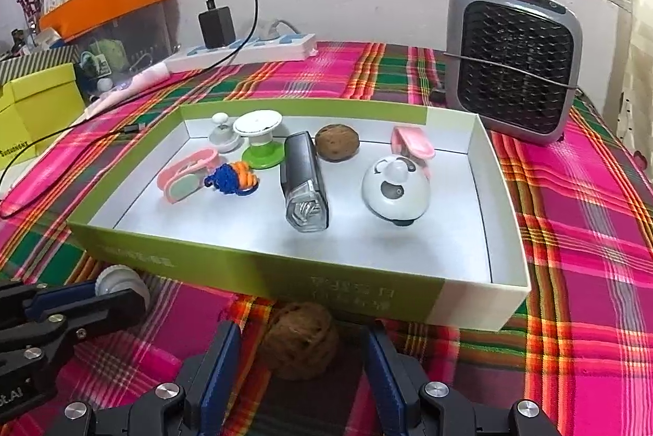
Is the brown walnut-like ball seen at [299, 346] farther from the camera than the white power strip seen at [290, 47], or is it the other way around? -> The white power strip
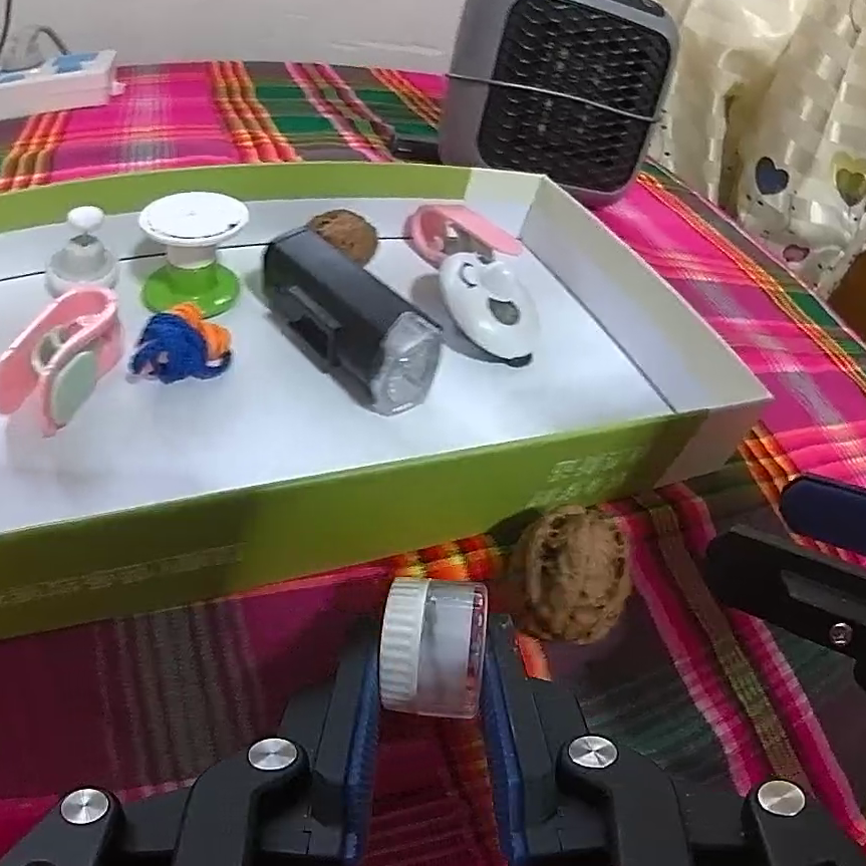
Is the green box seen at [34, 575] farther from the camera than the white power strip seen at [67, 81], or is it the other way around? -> The white power strip
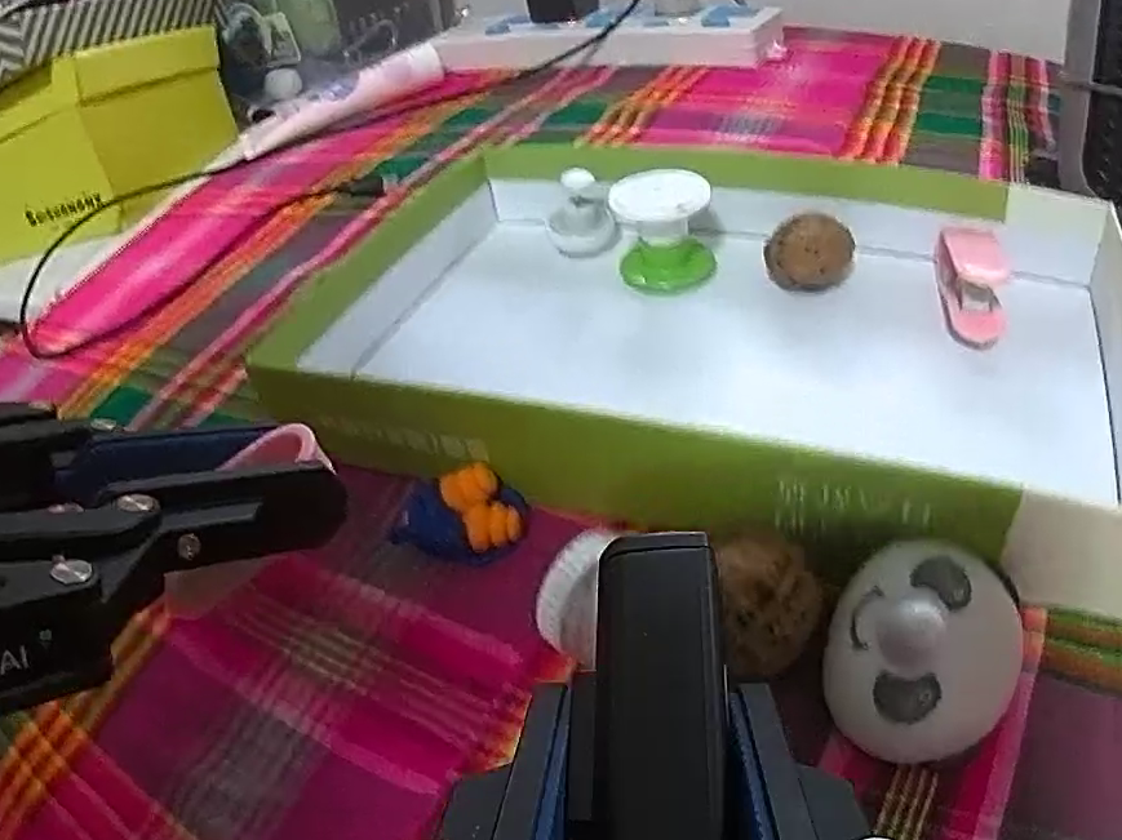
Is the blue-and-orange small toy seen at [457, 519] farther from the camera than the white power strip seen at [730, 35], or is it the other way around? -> The white power strip
